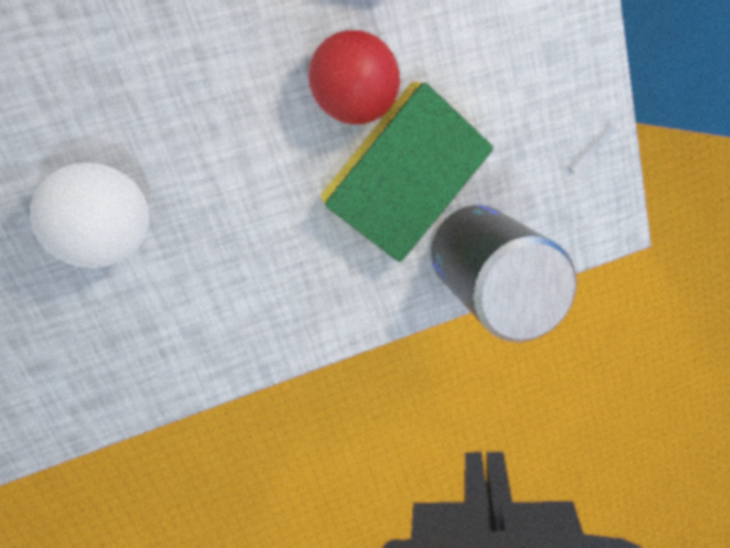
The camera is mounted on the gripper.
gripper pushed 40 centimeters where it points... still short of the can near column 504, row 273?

no

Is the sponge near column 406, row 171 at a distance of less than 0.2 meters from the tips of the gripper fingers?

no

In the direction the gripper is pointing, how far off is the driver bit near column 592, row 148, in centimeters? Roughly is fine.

39 centimeters

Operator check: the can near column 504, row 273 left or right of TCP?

right

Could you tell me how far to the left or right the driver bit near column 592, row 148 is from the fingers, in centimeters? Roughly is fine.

right by 11 centimeters

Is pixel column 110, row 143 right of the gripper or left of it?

left

